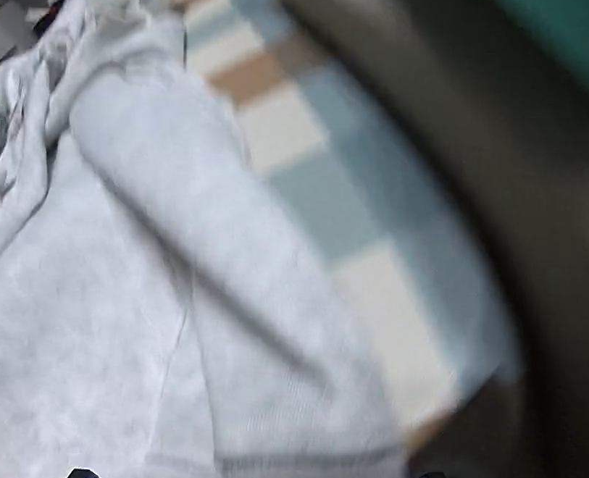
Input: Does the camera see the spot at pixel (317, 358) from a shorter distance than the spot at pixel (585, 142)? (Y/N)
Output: N
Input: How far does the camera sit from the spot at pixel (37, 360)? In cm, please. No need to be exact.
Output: Depth: 16 centimeters.
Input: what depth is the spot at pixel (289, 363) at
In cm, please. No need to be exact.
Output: Around 13 centimeters.
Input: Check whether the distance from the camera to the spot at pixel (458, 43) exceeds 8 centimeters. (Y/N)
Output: Y
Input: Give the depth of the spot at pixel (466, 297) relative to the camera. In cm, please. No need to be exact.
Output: Roughly 14 centimeters from the viewpoint.
